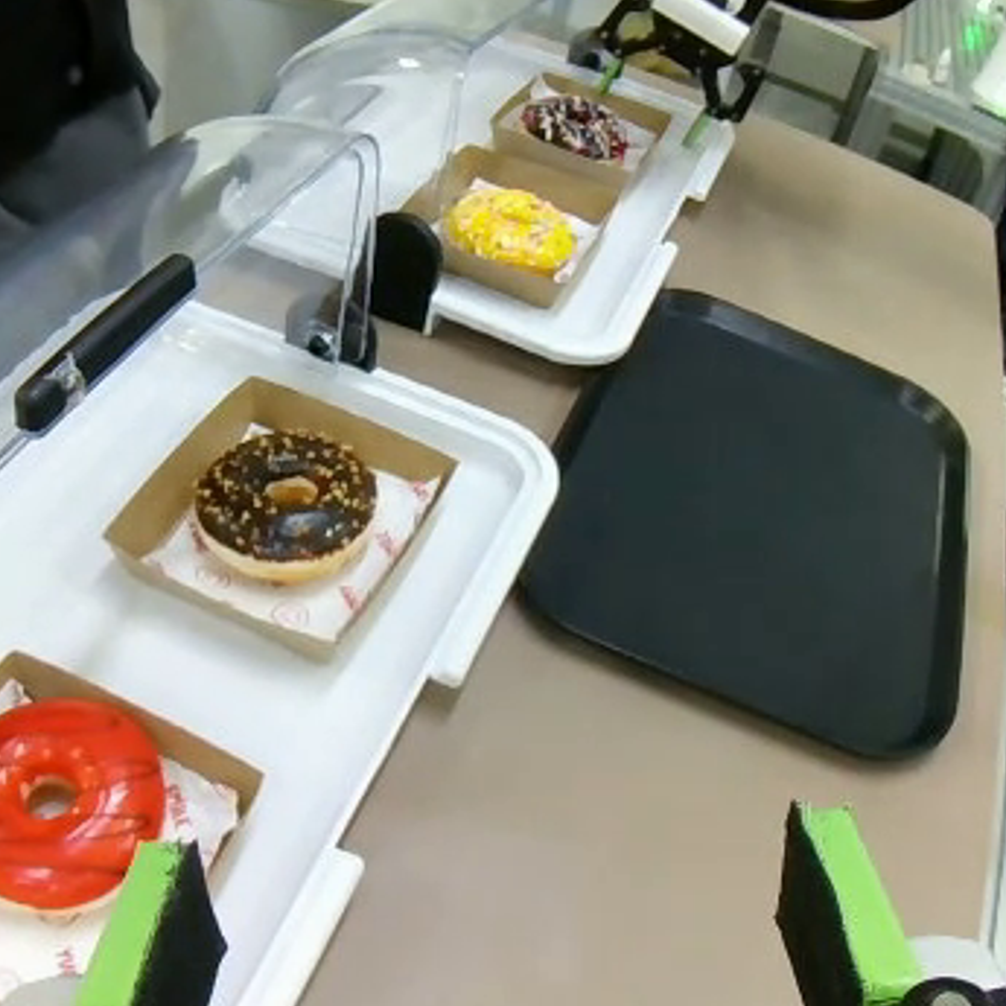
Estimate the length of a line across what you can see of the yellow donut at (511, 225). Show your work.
True span ≈ 8.9 cm
Edges: (451, 212), (573, 241)
Apparent span = √((573 − 451)² + (241 − 212)²) = 125 px
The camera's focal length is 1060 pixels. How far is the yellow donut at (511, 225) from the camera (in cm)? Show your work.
Distance = focal length × true span / apparent span = 1060 × 8.9 / 125 = 75.5 cm
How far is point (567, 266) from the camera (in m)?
0.735
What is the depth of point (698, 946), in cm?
43.7
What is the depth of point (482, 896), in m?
0.441
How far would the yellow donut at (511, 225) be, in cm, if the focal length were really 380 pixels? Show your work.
Distance = focal length × true span / apparent span = 380 × 8.9 / 125 = 27.1 cm
